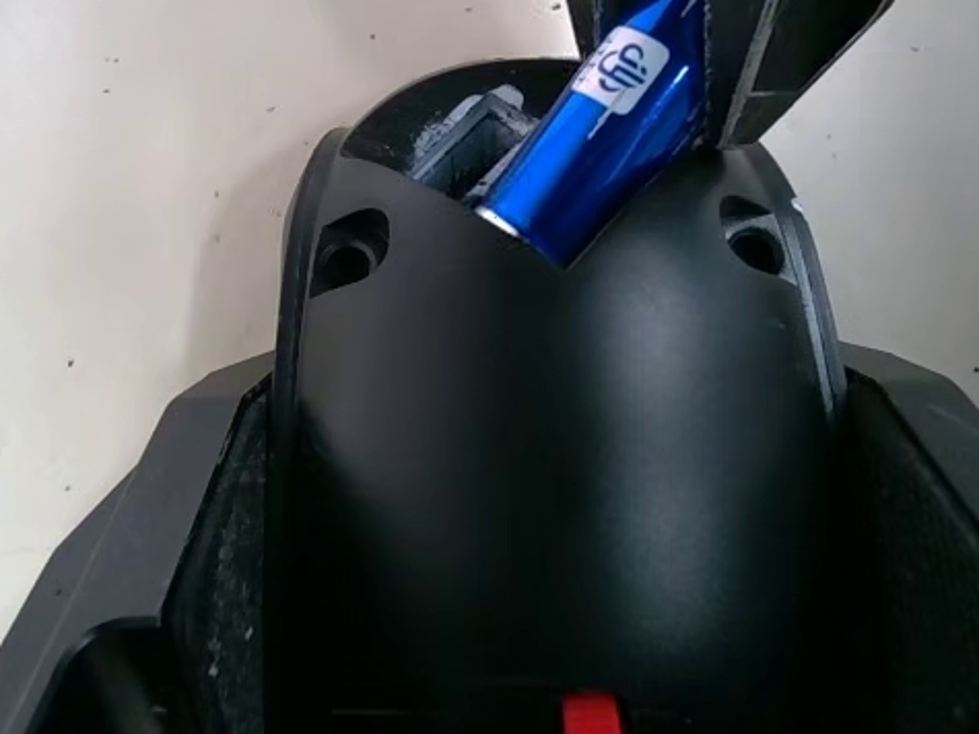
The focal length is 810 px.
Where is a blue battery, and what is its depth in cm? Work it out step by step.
Pixel: (625, 116)
Endpoints: (580, 70), (677, 153)
Span in pixels = sqrt((677 - 580)^2 + (153 - 70)^2) = 128 px
Physical span: about 1.4 cm
Distance = focal length * physical span / span in pixels = 810 * 1.4 / 128 = 8.9 cm
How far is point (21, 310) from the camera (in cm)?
11.4
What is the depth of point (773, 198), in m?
0.087
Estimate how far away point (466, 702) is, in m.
0.068
